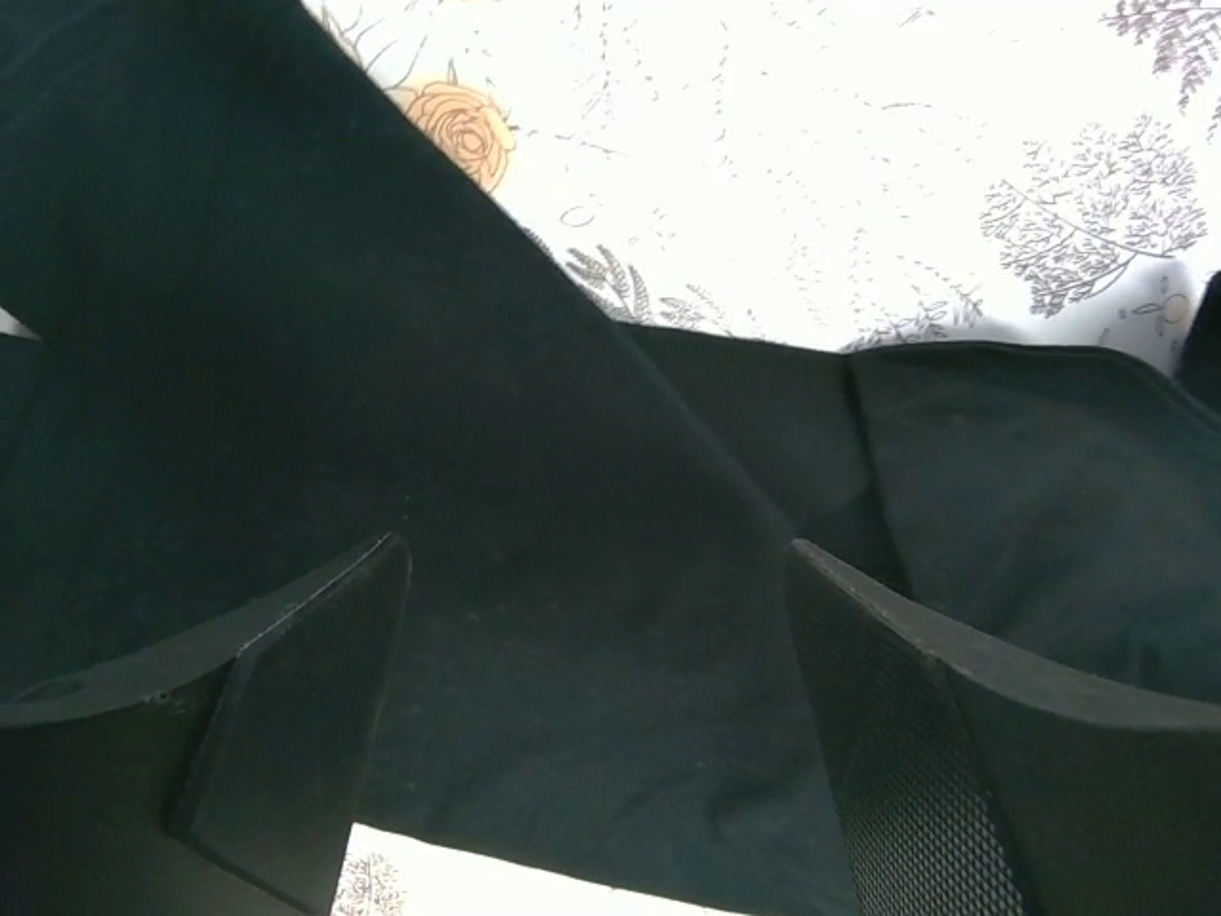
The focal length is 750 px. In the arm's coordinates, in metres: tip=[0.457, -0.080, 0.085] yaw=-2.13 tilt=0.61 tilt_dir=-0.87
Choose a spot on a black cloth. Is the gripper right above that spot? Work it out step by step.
Black cloth: at (308, 352)
Going straight down, the gripper lands at: (544, 461)
Offset right in the image ≈ -0.060 m
Offset up in the image ≈ 0.033 m
Image right, in the arm's axes = (cos(yaw), sin(yaw)) = (cos(-2.13), sin(-2.13)) = (-0.531, -0.848)
Image up, in the arm's axes = (-sin(yaw), cos(yaw)) = (0.848, -0.531)
Move = offset right · image right + offset up · image up = -0.060 · (-0.531, -0.848) + 0.033 · (0.848, -0.531) = (0.060, 0.033) m
New position = tip + move = (0.457, -0.080) + (0.060, 0.033) = (0.517, -0.047) m
Distance to move = √(0.060² + 0.033²) = 0.068 m
Lined up (within 0.02 m)? 0.068 ≥ 0.02, so no
